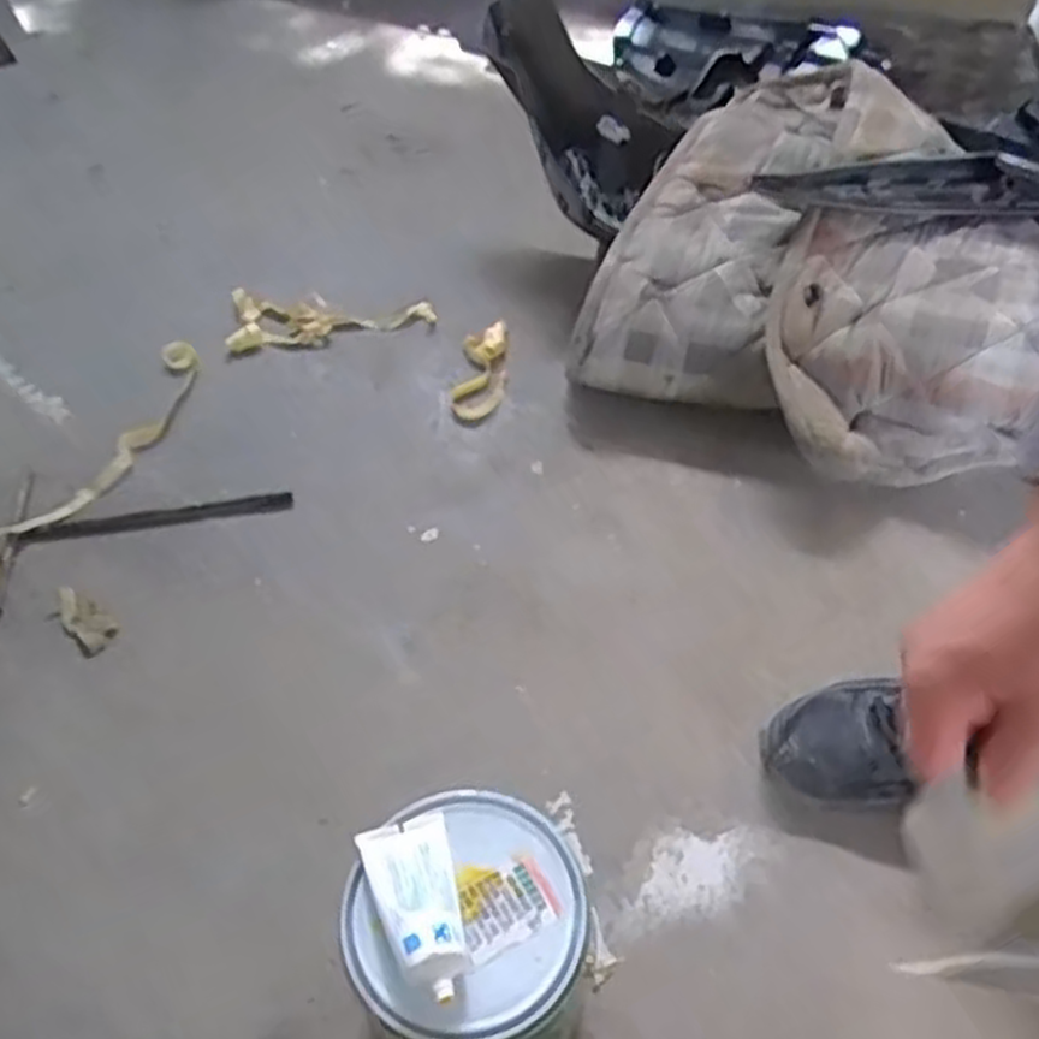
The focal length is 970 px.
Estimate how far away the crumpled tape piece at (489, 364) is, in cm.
117.8
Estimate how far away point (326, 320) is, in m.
1.242
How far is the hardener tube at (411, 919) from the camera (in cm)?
59.9
